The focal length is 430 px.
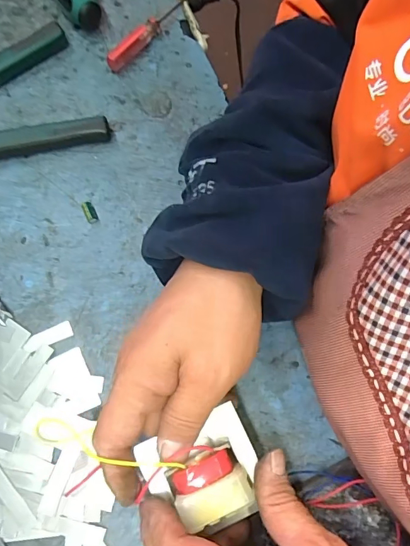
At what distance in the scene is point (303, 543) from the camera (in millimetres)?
207

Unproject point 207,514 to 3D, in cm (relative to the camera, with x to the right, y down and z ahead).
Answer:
(0.1, 13.6, 22.8)

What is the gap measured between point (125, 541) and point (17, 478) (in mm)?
85

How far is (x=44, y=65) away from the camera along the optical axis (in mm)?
382

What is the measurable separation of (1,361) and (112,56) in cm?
26.3

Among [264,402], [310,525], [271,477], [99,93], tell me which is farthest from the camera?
[99,93]

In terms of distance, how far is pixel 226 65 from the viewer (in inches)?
56.14

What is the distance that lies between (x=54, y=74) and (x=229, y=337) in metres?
0.292

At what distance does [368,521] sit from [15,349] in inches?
10.71

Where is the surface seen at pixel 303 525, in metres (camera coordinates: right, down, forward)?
(0.052, 0.134, 0.214)

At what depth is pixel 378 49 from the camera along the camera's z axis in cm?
20.7

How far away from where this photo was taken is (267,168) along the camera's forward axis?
24.9 cm

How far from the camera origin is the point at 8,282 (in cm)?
32.3

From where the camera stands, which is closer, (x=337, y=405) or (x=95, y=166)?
(x=337, y=405)

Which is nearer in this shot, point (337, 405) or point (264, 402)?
point (337, 405)

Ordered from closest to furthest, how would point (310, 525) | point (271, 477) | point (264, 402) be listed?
1. point (310, 525)
2. point (271, 477)
3. point (264, 402)

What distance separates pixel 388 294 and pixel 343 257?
0.043 meters

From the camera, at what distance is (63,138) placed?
348mm

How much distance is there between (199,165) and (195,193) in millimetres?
20

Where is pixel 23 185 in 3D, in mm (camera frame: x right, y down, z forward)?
(-146, -69, 348)

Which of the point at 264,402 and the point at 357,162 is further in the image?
the point at 264,402

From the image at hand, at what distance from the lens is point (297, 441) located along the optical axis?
0.296 metres

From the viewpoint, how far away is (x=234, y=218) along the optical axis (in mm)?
231
